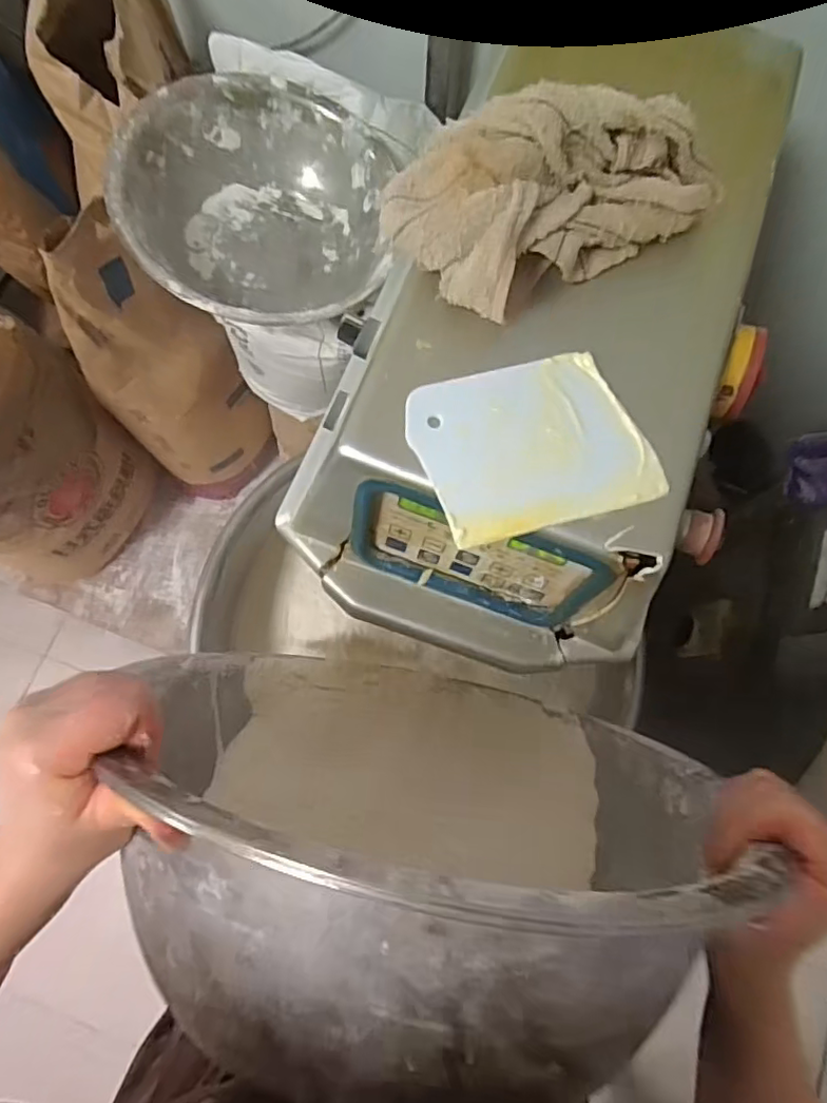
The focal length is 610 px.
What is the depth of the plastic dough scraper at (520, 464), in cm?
35.7
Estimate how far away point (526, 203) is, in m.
0.337
